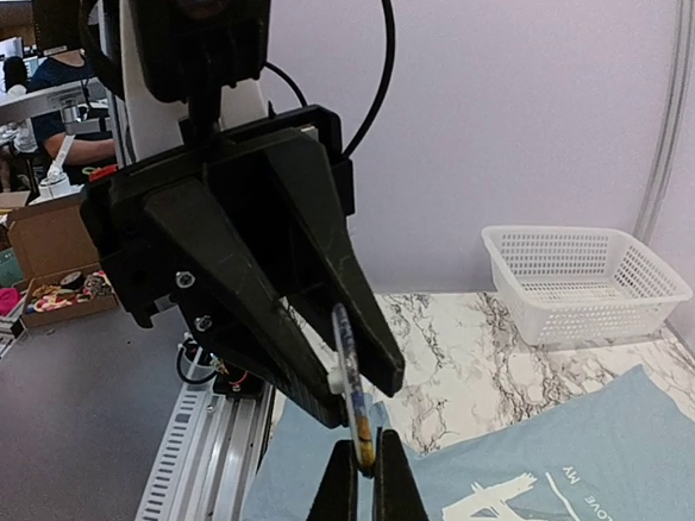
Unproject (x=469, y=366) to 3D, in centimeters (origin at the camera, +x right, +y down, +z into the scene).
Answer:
(17.6, 15.4, 56.2)

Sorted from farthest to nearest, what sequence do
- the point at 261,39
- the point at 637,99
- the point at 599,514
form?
the point at 637,99 → the point at 599,514 → the point at 261,39

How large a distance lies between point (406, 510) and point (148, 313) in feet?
0.406

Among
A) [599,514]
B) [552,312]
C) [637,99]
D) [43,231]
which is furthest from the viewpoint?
[43,231]

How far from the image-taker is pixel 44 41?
1.856 feet

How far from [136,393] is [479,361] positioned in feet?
1.628

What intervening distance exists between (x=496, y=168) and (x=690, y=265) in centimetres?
43.3

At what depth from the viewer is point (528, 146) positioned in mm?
661

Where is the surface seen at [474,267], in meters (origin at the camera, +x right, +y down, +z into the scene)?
(0.251, 0.014, 0.789)

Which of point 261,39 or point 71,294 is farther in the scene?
point 71,294

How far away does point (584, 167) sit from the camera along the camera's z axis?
67.9 centimetres

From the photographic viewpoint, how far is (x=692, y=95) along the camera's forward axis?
1.769 feet

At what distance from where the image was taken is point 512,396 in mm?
508

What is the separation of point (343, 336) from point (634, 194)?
869 millimetres

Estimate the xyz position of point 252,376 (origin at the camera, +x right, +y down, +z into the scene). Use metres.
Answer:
(-0.127, 0.157, 0.529)

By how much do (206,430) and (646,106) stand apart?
92.1cm

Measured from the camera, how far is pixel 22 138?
7.851 feet

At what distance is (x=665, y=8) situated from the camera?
50.2cm

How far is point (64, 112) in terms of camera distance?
2.382ft

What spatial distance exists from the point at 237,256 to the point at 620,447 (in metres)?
0.543

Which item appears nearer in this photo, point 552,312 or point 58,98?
point 552,312

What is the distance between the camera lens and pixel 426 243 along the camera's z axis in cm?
76.0

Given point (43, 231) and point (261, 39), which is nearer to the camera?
point (261, 39)
